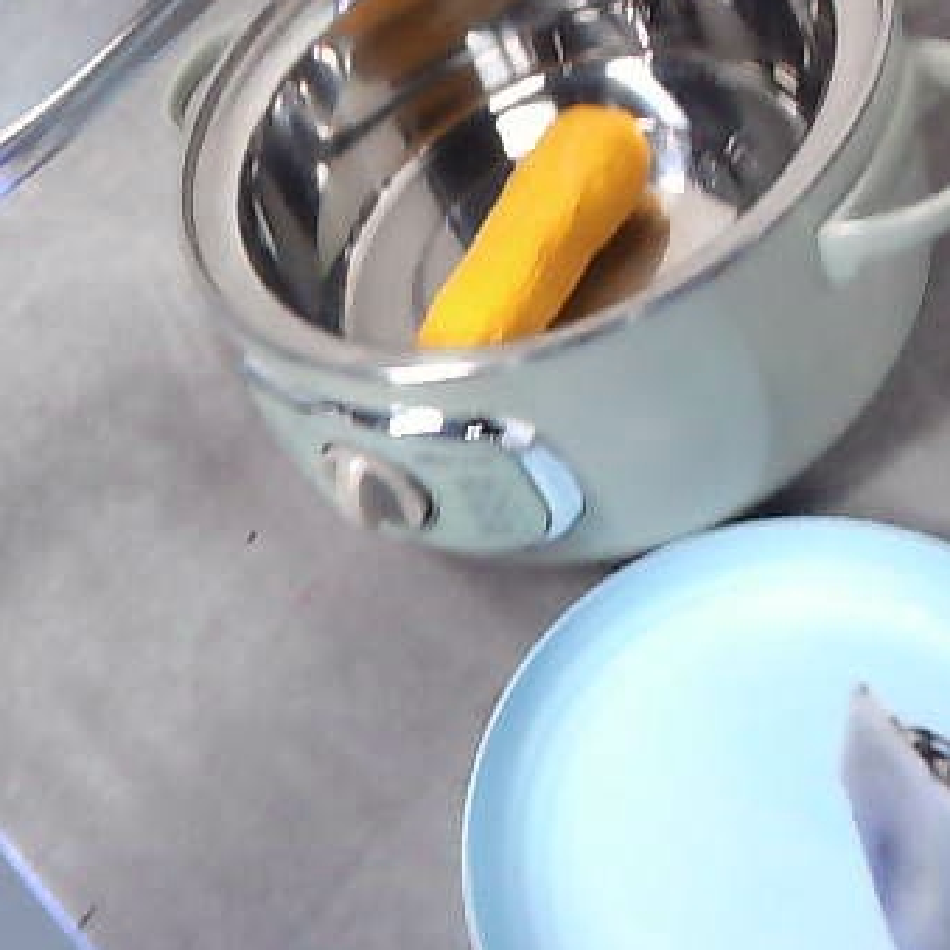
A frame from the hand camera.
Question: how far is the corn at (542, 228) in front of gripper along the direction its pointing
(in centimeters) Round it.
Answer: 32

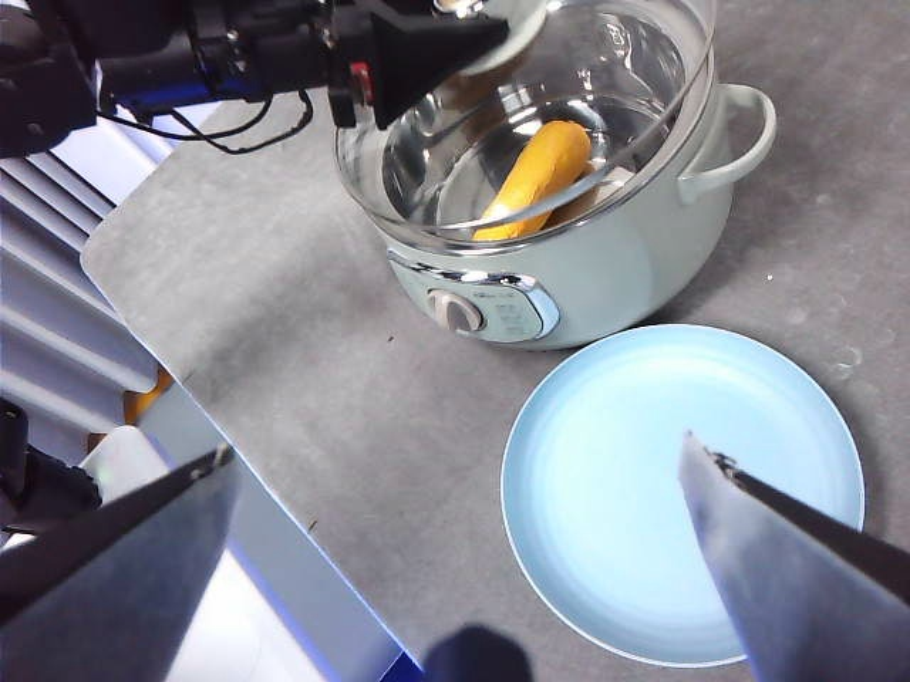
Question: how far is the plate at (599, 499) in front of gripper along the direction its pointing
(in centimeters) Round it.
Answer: 22

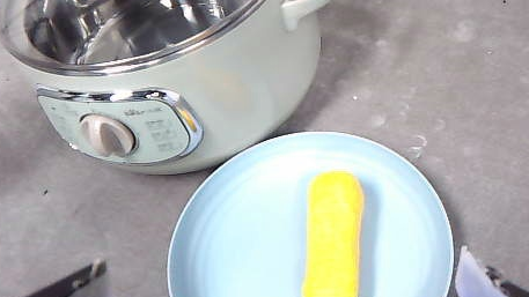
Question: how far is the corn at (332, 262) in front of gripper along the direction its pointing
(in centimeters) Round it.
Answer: 18

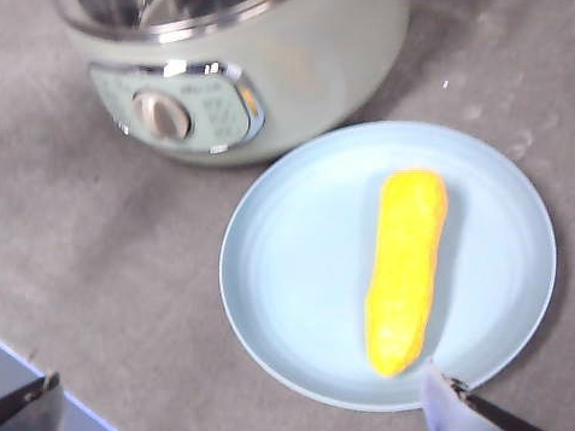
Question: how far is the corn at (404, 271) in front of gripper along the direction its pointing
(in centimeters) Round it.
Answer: 18

